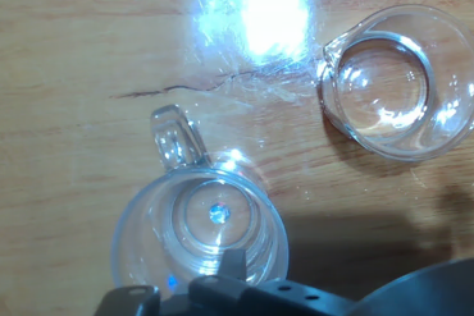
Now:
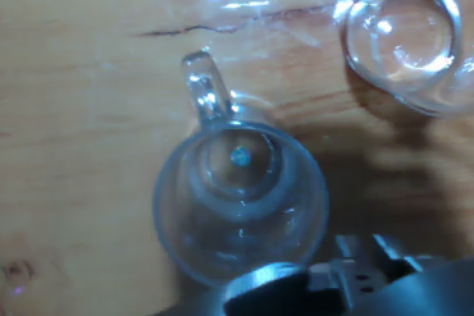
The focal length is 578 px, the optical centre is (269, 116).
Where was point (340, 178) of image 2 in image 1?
[323, 234]
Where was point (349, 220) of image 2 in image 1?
[329, 278]
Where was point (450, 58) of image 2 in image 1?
[424, 107]
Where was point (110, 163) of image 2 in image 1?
[92, 223]
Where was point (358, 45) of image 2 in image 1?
[334, 99]
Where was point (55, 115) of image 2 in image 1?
[38, 177]
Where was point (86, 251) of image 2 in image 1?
[67, 315]
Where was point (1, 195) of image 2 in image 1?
out of view
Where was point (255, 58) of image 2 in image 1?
[233, 115]
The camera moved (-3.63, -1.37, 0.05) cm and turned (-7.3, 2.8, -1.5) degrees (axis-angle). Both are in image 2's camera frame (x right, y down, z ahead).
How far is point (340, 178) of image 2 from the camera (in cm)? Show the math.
Same point in image 1: (323, 234)
Lens distortion: small
Without the rotation = (323, 234) rotated by (7.3, -2.8, 1.5) degrees = (292, 160)
Disparity in x = 292 - 340 = -48 px
Pixels from centre = 292 - 269 = 23 px
Depth = (focal length * move right - pixels from centre * move ahead) / disparity = (578 * (-3.63) - 23 * 0.05) / (-48) = (-2098.14 - 1.15) / (-48) = -2099.29 / (-48) = 43.7 cm
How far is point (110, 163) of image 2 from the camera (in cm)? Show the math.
Same point in image 1: (92, 223)
Lens distortion: small
Without the rotation = (92, 223) rotated by (7.3, -2.8, 1.5) degrees = (62, 144)
Disparity in x = 62 - 110 = -48 px
Pixels from centre = 62 - 269 = -207 px
Depth = (focal length * move right - pixels from centre * move ahead) / disparity = (578 * (-3.63) - (-207) * 0.05) / (-48) = (-2098.14 - (-10.35)) / (-48) = -2087.79 / (-48) = 43.5 cm
